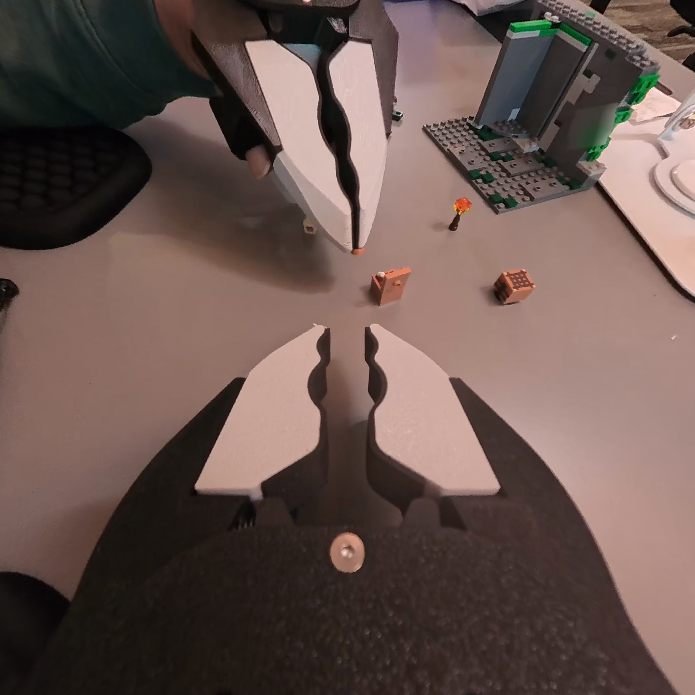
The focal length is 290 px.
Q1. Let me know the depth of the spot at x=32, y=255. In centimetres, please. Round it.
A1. It's about 20 centimetres away.

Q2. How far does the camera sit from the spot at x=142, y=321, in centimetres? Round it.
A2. About 18 centimetres from the camera.

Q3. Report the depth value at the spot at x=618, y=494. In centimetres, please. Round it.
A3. About 15 centimetres.

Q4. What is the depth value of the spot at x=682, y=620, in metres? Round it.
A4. It's 0.12 metres away.

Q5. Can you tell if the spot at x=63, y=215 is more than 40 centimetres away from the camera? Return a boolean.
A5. False

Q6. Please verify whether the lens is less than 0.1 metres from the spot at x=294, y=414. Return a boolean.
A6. True

